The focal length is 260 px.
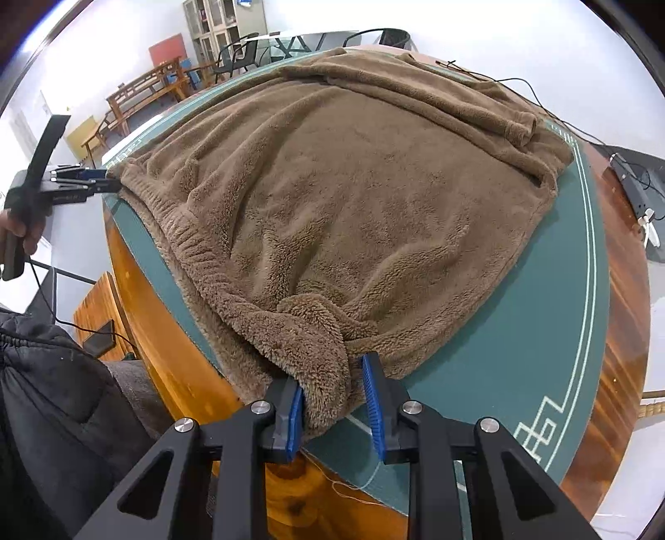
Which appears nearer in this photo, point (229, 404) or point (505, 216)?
point (229, 404)

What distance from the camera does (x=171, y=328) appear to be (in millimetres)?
153

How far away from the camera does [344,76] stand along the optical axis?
0.899ft

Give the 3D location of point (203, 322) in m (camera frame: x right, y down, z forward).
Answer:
(-0.075, 0.018, 0.131)

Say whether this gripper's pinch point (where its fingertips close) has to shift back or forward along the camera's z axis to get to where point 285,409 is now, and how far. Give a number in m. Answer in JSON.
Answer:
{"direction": "back", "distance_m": 0.054}

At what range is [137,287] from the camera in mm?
170

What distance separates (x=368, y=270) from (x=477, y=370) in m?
0.093

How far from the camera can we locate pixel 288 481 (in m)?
0.109

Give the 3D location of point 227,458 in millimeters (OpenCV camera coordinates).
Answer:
(-27, 43, 50)

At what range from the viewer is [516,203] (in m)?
0.177

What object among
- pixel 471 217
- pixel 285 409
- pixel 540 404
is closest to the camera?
pixel 285 409

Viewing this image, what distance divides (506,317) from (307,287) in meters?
0.136

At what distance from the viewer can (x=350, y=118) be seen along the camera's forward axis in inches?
9.31

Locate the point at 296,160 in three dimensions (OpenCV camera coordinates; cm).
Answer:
(-3.4, -11.3, 20.1)

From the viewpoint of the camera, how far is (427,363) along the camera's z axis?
13.9cm

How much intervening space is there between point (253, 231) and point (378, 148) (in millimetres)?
139

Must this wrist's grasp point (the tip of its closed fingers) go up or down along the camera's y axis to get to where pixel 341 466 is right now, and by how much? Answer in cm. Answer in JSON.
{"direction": "down", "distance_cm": 5.8}

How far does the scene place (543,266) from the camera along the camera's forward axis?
0.166 metres

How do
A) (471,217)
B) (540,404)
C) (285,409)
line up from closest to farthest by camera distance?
(285,409) < (540,404) < (471,217)

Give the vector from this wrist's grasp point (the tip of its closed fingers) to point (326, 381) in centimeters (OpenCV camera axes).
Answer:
(-0.4, -0.1, -3.3)

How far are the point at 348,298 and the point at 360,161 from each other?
0.129m

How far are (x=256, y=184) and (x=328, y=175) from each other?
58 millimetres

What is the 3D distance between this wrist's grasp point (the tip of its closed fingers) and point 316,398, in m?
0.040

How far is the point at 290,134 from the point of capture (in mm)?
222

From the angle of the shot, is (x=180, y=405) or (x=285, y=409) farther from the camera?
(x=180, y=405)

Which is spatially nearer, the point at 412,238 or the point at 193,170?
the point at 412,238

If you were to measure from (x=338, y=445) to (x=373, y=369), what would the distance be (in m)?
0.059
